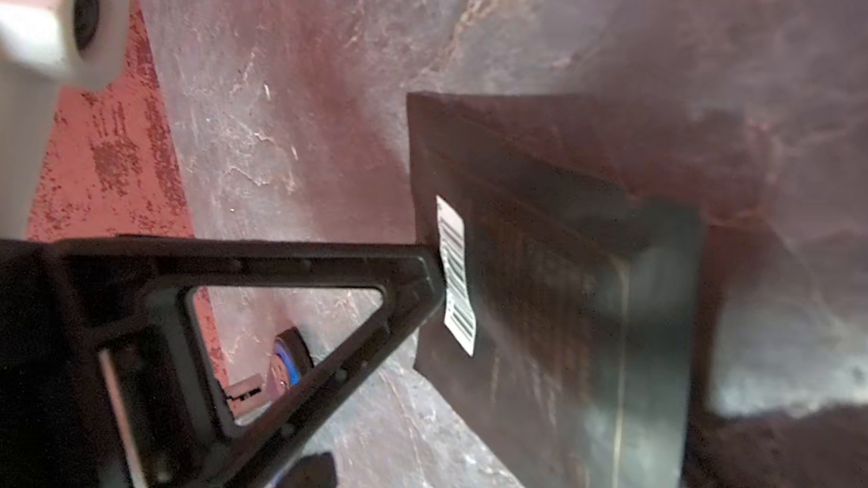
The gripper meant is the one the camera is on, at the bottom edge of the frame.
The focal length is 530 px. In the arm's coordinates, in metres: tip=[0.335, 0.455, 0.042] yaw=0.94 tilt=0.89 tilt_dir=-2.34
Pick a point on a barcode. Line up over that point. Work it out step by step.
Barcode: pixel (460, 317)
Spot straight below the gripper: (581, 421)
Gap right in the picture ≈ -0.043 m
Gap up in the picture ≈ 0.001 m
Picture right, in the arm's axes = (cos(yaw), sin(yaw)) = (cos(0.94), sin(0.94)) = (0.590, 0.808)
Picture up, in the arm's axes = (-sin(yaw), cos(yaw)) = (-0.808, 0.590)
Move = gap right * picture right + gap up * picture up = -0.043 * (0.590, 0.808) + 0.001 * (-0.808, 0.590) = (-0.026, -0.034) m
New position = tip + move = (0.335, 0.455) + (-0.026, -0.034) = (0.309, 0.421) m
Length of the move = sqrt((-0.026)^2 + (-0.034)^2) = 0.043 m
Lined up before the move (within 0.02 m)? 0.043 >= 0.02, so no
